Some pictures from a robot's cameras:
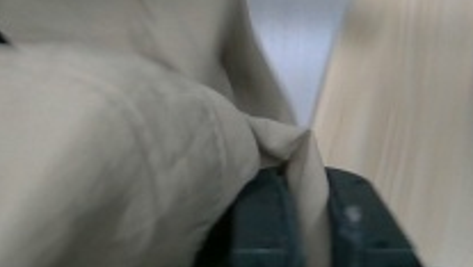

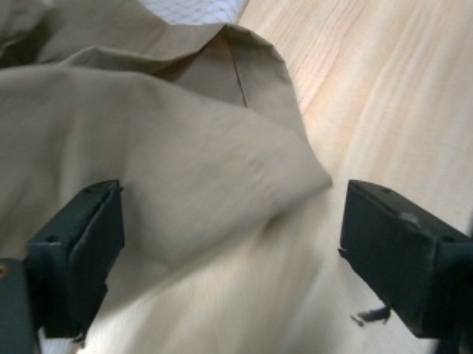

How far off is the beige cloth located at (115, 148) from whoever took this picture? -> 4.4 inches.
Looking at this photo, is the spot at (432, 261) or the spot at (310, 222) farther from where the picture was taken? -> The spot at (310, 222).
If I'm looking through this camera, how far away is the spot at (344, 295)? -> 4.3 inches.
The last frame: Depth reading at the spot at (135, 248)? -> 4.0 inches.
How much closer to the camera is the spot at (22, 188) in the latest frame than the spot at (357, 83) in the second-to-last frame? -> 5.2 inches.
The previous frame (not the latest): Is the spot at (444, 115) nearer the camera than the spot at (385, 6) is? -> Yes.
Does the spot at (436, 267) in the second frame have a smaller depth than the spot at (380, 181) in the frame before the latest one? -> Yes.
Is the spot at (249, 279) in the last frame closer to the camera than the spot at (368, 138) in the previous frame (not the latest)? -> Yes.
